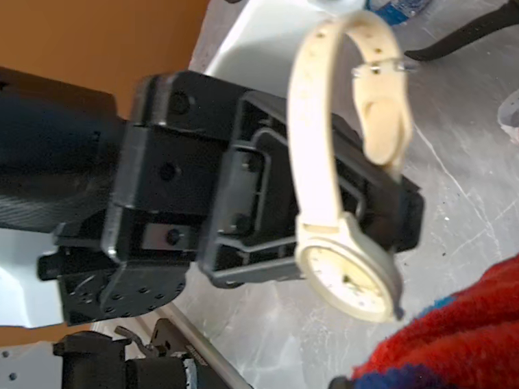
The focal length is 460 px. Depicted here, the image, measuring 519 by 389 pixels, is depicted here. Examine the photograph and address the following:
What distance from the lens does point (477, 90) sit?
0.315m

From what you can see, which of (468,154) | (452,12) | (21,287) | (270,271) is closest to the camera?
(270,271)

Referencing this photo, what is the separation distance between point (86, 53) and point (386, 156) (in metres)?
0.674

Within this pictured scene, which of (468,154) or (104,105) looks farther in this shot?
(468,154)

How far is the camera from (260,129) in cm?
17.4

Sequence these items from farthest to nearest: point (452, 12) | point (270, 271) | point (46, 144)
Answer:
point (452, 12), point (46, 144), point (270, 271)

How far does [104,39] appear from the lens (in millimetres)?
734

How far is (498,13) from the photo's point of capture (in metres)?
0.274

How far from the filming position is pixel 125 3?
73.4cm

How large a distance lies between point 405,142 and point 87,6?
680 millimetres

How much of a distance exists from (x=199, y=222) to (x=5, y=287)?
14.4 cm

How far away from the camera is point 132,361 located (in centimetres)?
54.1

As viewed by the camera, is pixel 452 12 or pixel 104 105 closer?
pixel 104 105

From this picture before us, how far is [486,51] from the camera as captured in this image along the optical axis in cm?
31.3

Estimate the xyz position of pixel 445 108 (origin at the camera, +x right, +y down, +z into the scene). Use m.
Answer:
(0.145, -0.063, 0.338)

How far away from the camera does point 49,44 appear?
0.710 metres

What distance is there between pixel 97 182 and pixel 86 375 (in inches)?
11.79

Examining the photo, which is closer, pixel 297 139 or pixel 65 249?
pixel 297 139

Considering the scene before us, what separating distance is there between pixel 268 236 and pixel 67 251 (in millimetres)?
153

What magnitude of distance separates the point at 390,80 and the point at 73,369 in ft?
1.438

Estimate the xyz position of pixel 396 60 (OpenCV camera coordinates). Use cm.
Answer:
(4.0, -3.7, 12.9)

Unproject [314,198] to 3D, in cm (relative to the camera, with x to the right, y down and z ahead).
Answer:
(1.5, 0.1, 12.2)

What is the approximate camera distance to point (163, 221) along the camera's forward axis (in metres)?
0.192
